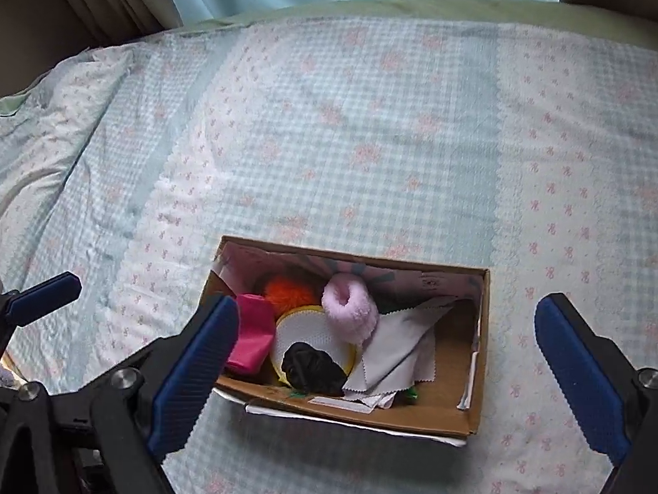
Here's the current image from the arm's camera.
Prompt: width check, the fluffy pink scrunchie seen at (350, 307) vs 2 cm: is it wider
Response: yes

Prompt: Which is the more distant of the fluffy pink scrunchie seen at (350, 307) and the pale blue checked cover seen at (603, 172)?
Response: the pale blue checked cover

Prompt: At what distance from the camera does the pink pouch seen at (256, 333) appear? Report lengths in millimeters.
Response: 424 mm

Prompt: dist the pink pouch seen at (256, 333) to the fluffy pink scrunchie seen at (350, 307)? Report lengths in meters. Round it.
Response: 0.13 m

